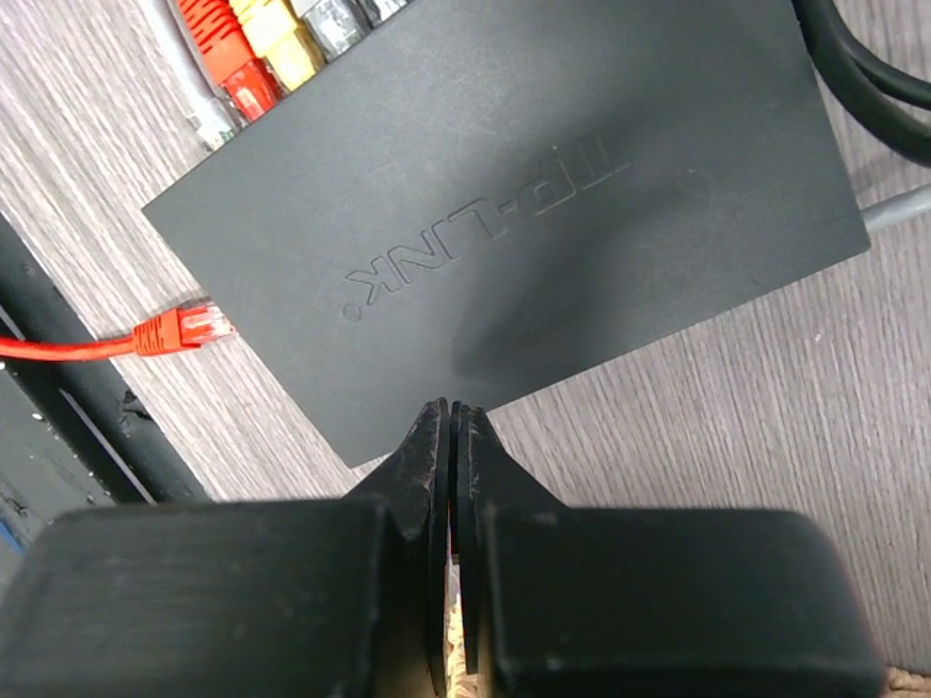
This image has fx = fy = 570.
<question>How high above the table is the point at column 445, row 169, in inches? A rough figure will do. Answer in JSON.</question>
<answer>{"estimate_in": 1}</answer>
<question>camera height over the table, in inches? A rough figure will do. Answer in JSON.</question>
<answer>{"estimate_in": 7}</answer>
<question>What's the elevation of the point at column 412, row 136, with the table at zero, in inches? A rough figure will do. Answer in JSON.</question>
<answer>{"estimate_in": 1}</answer>
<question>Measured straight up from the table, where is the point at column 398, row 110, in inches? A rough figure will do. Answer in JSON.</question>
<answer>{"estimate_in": 1}</answer>
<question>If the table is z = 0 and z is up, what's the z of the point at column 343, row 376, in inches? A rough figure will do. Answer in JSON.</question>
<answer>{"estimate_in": 1}</answer>
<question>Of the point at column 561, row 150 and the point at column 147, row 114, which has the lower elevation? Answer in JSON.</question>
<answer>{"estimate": "point at column 147, row 114"}</answer>
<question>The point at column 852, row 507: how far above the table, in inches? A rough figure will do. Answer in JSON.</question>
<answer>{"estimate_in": 0}</answer>
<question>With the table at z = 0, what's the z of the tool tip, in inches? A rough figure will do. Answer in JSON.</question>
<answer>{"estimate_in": 2}</answer>
